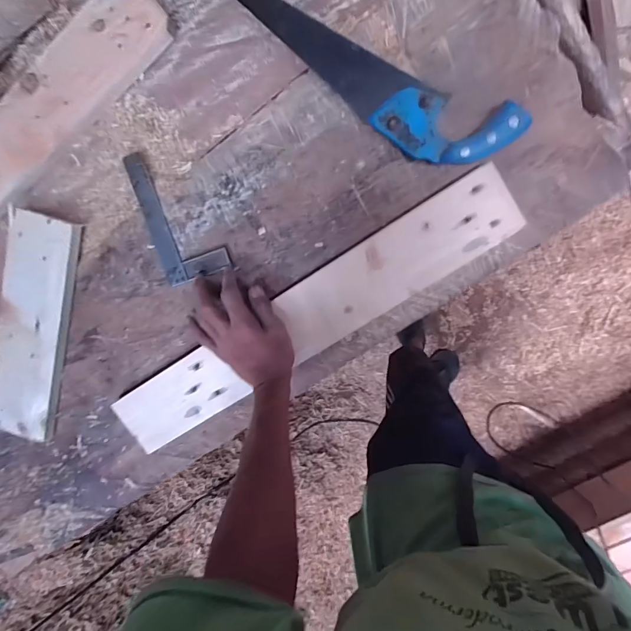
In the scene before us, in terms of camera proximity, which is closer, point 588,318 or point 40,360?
point 40,360

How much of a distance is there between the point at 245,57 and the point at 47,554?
2.806 ft

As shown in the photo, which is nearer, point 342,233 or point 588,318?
point 342,233

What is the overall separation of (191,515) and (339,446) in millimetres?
523

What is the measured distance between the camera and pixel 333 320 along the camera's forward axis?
50.6 cm

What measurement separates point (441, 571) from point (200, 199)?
1.681 feet

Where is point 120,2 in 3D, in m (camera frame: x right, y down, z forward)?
(-0.245, -0.394, 0.463)

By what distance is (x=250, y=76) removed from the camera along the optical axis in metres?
0.492

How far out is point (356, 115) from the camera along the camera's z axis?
1.533 ft

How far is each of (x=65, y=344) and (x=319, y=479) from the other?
0.890 meters

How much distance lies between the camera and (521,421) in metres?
1.247

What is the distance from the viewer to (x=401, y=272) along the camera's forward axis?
1.596 ft

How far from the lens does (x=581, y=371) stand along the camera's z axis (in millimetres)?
1189

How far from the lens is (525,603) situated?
0.963 feet

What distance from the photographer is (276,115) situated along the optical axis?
18.92 inches

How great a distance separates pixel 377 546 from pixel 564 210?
1.651 feet

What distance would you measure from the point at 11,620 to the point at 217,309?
71.5 centimetres

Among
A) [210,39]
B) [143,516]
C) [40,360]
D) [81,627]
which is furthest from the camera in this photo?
[143,516]

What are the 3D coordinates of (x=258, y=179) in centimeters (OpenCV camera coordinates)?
(-7.8, -18.4, 49.8)

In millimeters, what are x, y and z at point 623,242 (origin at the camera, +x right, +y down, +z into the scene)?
(888, -210, 1062)

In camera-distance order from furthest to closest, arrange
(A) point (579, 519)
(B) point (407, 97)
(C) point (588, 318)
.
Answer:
(C) point (588, 318) > (A) point (579, 519) > (B) point (407, 97)

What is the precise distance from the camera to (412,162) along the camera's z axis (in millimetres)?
474
